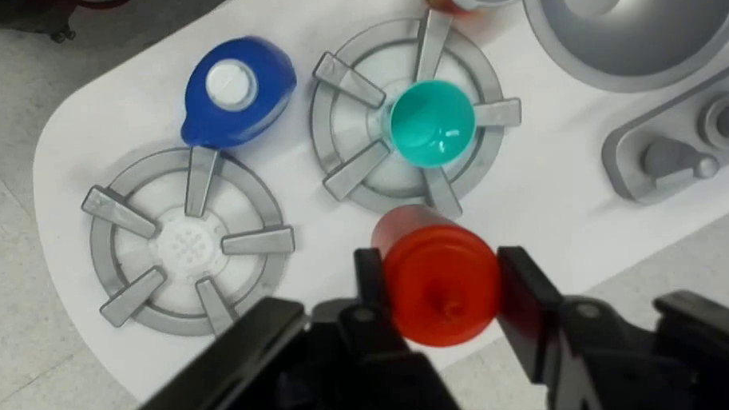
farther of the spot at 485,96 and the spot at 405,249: spot at 485,96
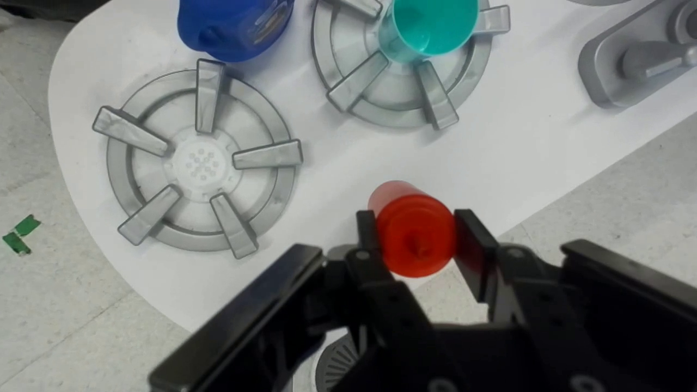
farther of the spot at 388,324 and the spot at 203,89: spot at 203,89
